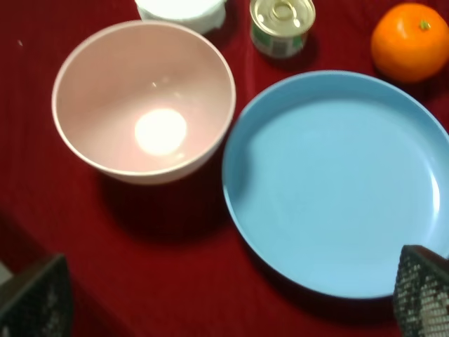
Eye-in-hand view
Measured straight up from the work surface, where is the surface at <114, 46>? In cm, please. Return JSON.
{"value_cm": 6.1}
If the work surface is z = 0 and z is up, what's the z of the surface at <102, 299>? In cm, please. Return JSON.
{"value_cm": 0.0}
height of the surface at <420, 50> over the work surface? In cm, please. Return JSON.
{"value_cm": 4.7}
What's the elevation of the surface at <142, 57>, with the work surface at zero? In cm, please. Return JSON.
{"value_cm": 4.4}
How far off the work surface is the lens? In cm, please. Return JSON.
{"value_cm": 37.3}
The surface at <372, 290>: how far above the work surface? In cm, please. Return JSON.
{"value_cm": 2.9}
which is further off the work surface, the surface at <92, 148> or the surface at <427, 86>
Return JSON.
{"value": "surface at <92, 148>"}
